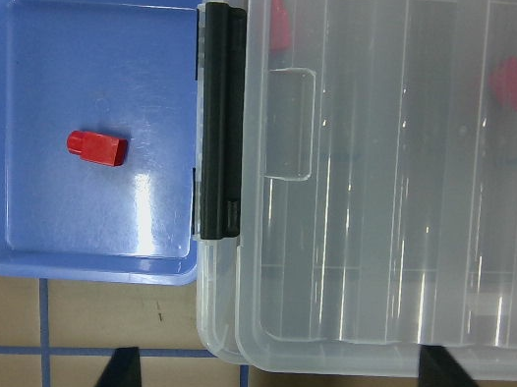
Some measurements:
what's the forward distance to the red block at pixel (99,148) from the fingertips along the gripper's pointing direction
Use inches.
13.3 inches
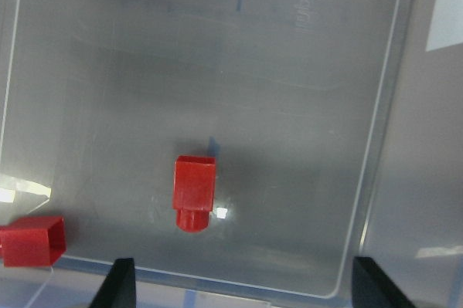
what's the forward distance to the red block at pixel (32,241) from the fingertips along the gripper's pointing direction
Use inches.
4.3 inches
